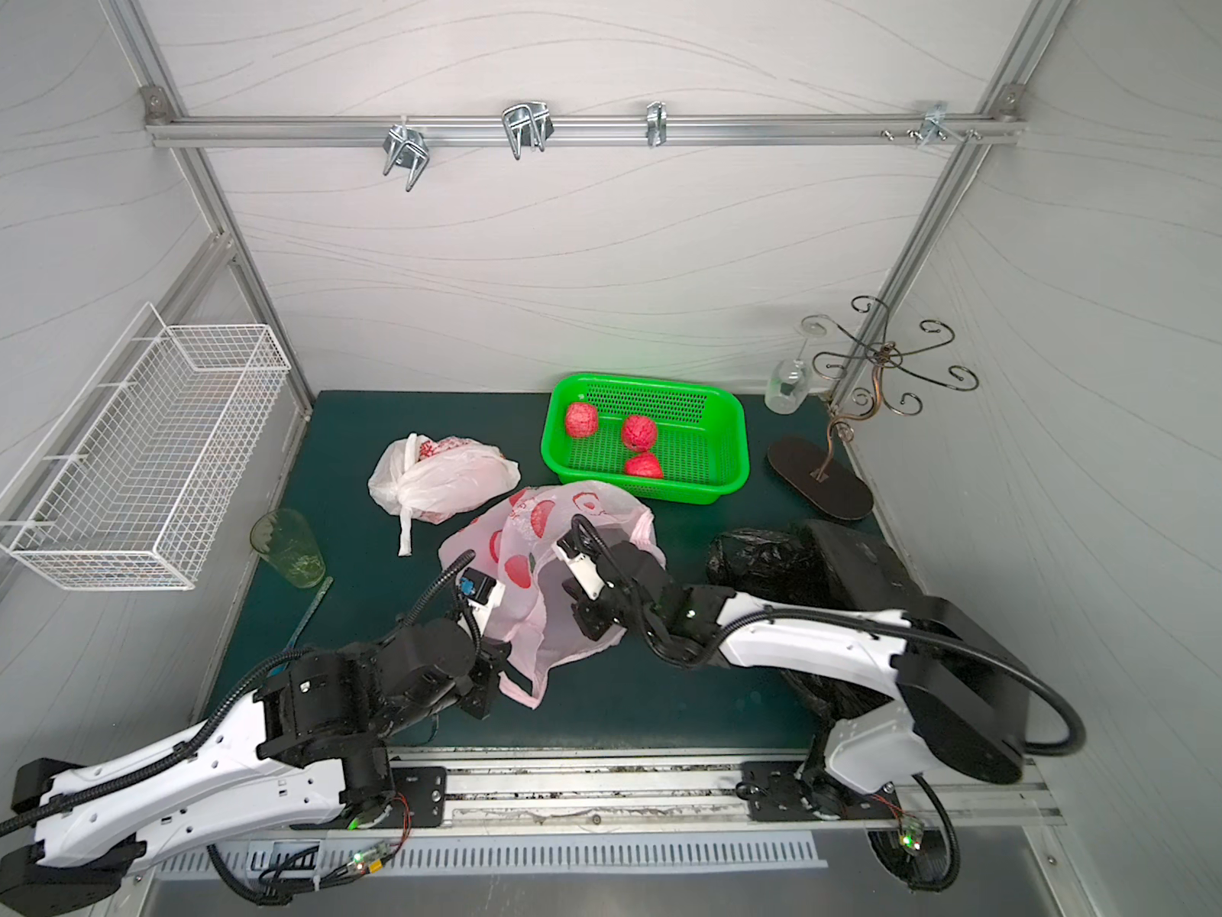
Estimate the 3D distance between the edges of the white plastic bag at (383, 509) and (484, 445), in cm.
20.6
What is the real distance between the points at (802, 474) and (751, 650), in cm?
60.8
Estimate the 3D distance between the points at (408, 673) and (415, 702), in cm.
4.5
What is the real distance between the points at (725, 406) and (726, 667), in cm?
62.3
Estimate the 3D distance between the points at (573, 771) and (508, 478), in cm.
48.8
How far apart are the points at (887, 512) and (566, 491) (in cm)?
69.6
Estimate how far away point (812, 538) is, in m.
0.812
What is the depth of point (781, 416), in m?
1.010
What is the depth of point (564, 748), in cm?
81.2
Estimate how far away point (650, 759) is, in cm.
78.2
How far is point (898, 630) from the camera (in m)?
0.471
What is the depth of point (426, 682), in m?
0.486
